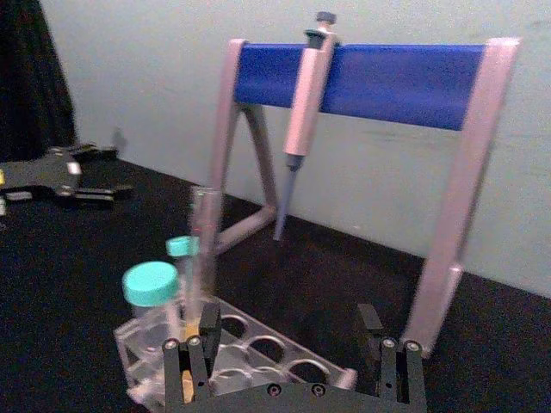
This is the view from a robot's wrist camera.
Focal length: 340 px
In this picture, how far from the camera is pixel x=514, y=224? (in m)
Roughly 0.39 m.

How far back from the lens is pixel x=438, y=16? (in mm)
I'd estimate 366 mm.

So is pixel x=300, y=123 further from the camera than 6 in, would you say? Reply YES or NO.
YES

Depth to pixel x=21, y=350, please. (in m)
0.32 m, roughly.

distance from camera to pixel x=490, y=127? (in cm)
Maybe 26 cm.

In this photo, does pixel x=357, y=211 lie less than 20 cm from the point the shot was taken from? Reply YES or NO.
NO

